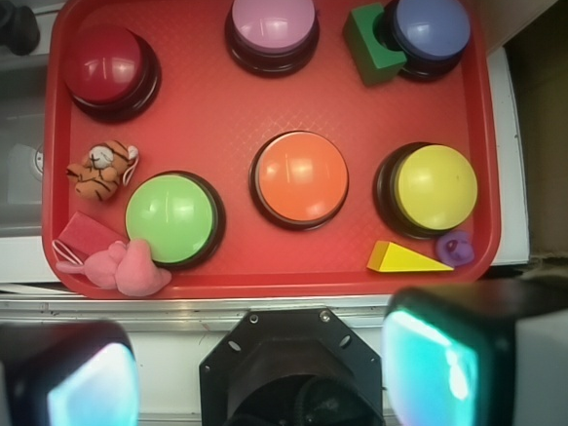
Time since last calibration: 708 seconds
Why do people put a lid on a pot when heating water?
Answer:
A lid traps heat and steam, so the water boils sooner.
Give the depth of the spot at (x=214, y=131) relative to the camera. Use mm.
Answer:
Approximately 288 mm.
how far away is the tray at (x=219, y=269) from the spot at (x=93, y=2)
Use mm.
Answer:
My estimate is 280 mm.
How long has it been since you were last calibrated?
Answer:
It has been 708 seconds since my last calibration.
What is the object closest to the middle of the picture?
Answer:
It's a round orange push button with a dark base.
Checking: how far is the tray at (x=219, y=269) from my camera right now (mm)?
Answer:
I'd estimate 279 mm.
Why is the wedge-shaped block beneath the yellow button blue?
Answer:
That wedge-shaped block is actually yellow, not blue.
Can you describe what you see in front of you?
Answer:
I'm looking down at a tray holding several round push buttons in different colours, along with some small toys and coloured blocks. Parts of my gripper show along the bottom edge of the view, with glowing blue-green patches on both sides. The tray sits on a white surface, with some grey and dark items around its edges.
